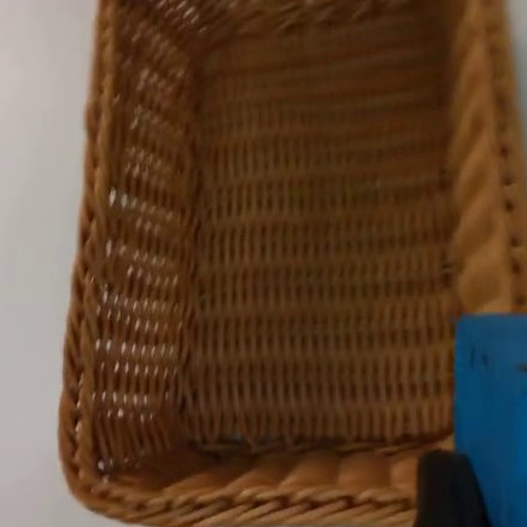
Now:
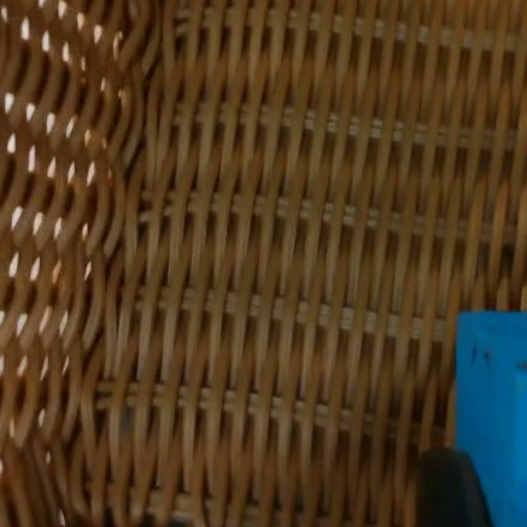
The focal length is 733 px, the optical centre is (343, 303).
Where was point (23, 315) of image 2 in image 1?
[153, 347]
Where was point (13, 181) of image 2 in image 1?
[143, 288]
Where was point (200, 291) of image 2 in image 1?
[233, 327]
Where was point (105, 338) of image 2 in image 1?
[191, 356]
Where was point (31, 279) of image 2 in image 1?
[155, 331]
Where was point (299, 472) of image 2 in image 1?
[289, 403]
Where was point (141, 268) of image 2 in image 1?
[205, 321]
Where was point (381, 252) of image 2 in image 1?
[315, 293]
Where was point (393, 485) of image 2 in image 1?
[333, 402]
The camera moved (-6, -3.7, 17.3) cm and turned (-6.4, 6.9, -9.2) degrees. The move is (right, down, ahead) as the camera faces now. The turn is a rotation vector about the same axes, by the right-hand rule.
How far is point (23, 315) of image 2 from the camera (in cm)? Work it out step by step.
In image 1: (153, 347)
Lens distortion: small
Without the rotation = (153, 347) rotated by (6.4, -6.9, 9.2) degrees = (57, 226)
Parallax in y = 226 − 315 = -89 px
Pixels from centre = 226 − 303 = -77 px
Depth = (focal length × move down − pixels from centre × move ahead) / parallax = (733 × (-3.7) − (-77) × 17.3) / (-89) = (-2712.1 − (-1332.1)) / (-89) = -1380 / (-89) = 15.5 cm
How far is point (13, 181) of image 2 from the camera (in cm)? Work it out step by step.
In image 1: (143, 288)
Lens distortion: small
Without the rotation = (143, 288) rotated by (6.4, -6.9, 9.2) degrees = (54, 162)
Parallax in x = 54 − 13 = 41 px
Pixels from centre = 54 − 343 = -289 px
Depth = (focal length × move right − pixels from centre × move ahead) / parallax = (733 × (-6) − (-289) × 17.3) / 41 = (-4398 − (-4999.7)) / 41 = 601.7 / 41 = 14.7 cm
